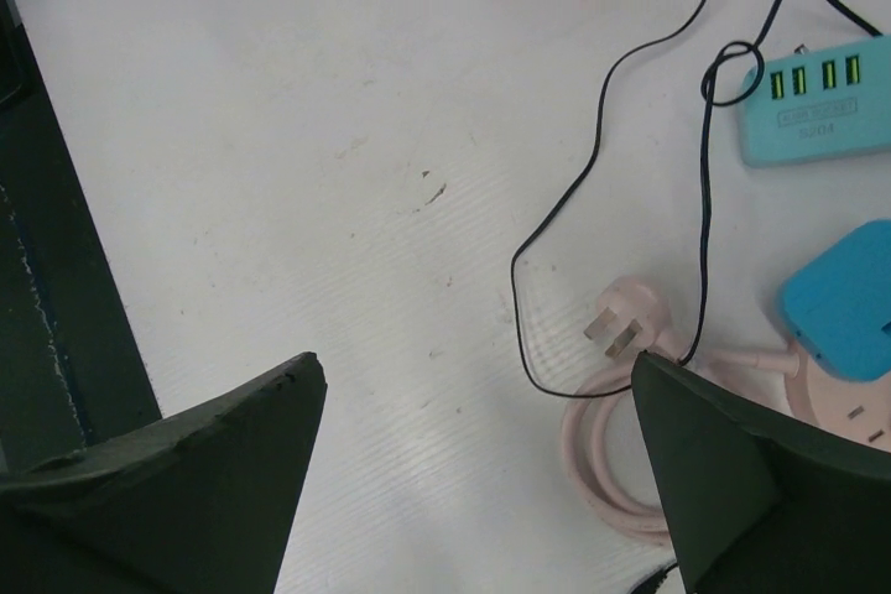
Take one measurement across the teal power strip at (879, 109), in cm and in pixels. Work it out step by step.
Real span ≈ 5.1 cm
Endpoints: (866, 40), (887, 149)
Span in the image = √((887 - 866)² + (149 - 40)²) = 111 px
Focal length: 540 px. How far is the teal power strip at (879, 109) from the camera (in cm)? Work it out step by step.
Distance from the camera = focal length × real span / span in the image = 540 × 5.1 / 111 = 24.8 cm
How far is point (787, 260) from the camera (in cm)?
28.4
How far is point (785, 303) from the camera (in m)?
0.241
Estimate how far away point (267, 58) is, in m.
0.372
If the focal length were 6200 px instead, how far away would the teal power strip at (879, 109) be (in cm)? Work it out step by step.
Distance from the camera = focal length × real span / span in the image = 6200 × 5.1 / 111 = 284.9 cm
